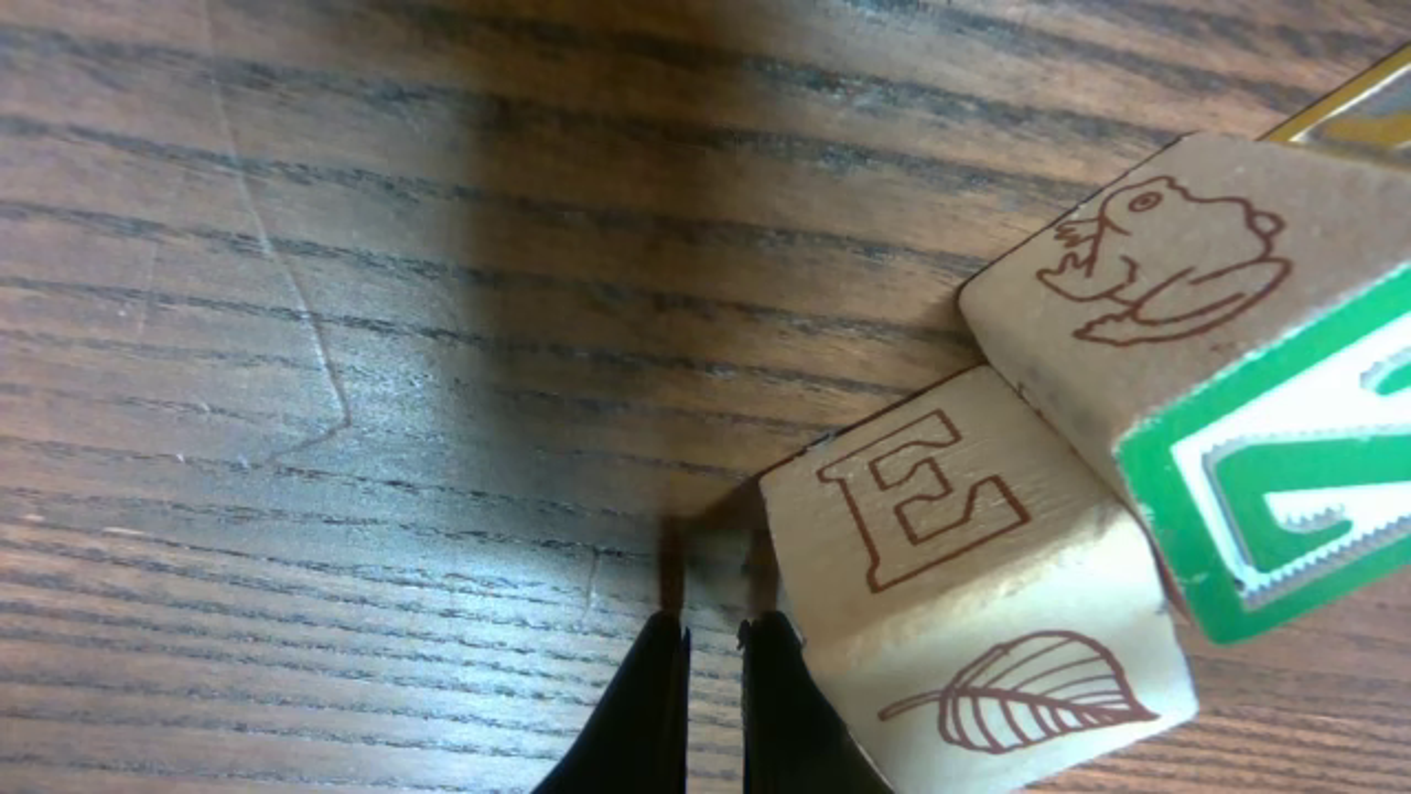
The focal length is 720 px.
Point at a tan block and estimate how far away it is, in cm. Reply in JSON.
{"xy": [997, 662], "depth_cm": 6.5}
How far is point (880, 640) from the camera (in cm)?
6.4
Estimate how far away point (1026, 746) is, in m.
0.070
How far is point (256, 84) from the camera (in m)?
0.063
